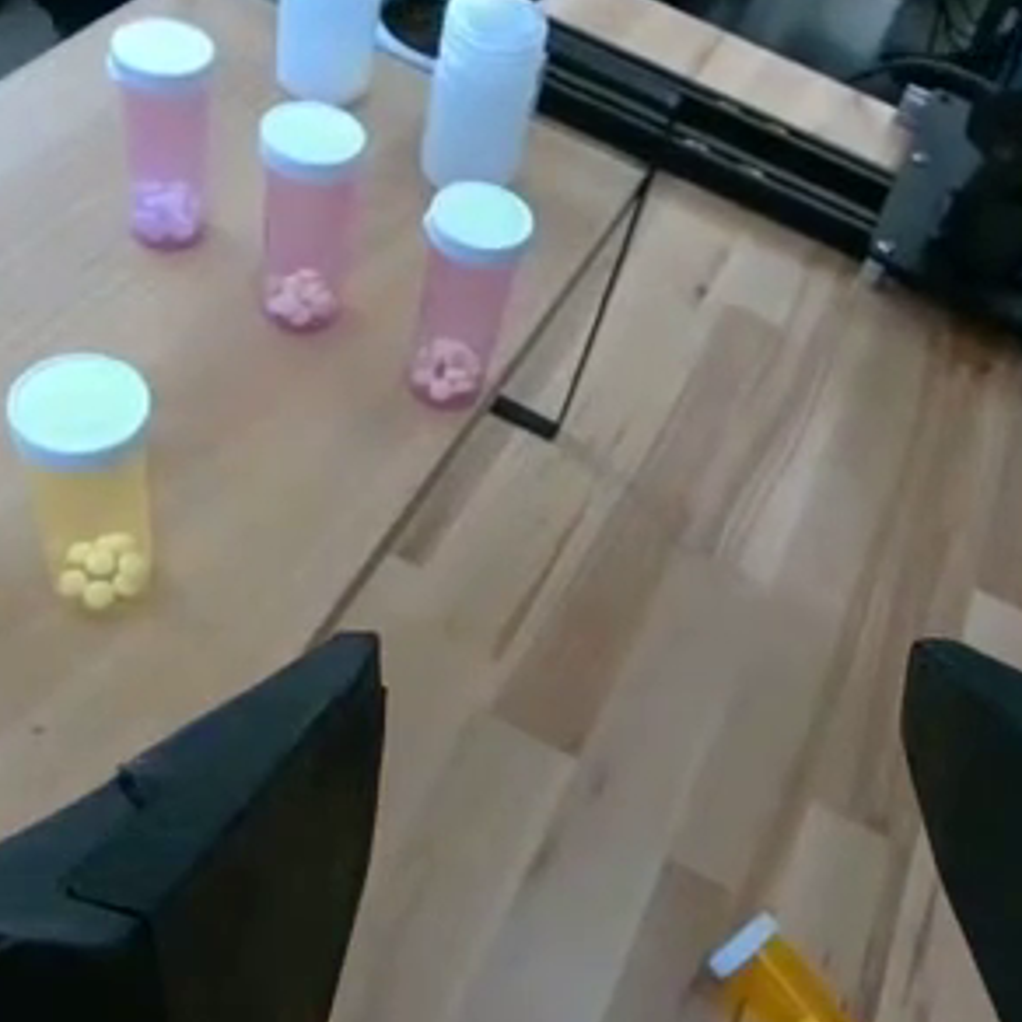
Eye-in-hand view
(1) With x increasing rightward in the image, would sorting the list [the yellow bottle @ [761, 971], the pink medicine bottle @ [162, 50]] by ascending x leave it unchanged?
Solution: no
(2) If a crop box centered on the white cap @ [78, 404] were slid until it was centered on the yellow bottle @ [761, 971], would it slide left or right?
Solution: right
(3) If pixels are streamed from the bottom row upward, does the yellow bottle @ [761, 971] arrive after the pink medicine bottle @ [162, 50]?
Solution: no
